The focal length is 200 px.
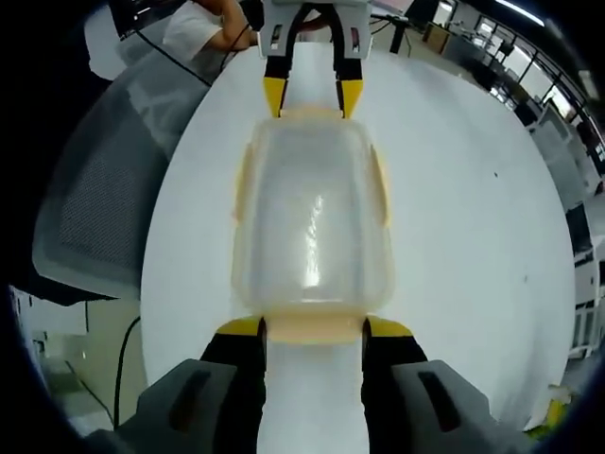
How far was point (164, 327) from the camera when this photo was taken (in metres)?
0.171

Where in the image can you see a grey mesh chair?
(104, 198)

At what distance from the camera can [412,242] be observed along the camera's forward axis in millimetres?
210

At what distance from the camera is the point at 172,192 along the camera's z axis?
0.229 meters

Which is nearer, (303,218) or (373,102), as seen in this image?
(303,218)

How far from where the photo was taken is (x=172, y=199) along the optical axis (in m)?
0.225

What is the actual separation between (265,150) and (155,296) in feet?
0.734

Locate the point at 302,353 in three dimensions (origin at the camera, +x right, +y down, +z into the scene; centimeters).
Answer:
(-0.8, 12.1, 17.1)

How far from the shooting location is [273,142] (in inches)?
8.62

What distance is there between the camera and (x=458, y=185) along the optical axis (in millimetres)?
241

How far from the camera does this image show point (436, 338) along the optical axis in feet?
0.568

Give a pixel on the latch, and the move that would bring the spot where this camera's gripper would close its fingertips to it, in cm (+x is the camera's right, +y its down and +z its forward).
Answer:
(312, 326), offset (-1.0, 0.5, -1.3)

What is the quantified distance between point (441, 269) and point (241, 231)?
9.21 inches

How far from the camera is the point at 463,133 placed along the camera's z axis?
0.947 feet

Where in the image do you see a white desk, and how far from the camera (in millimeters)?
(473, 236), 214 millimeters

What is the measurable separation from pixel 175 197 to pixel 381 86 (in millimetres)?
428

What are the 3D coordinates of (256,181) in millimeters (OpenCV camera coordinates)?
(-56, -52, 203)

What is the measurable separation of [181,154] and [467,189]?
451mm

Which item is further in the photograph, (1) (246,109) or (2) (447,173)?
(1) (246,109)

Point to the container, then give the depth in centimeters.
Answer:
(312, 221), 18.0 centimeters

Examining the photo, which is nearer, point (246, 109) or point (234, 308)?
point (234, 308)
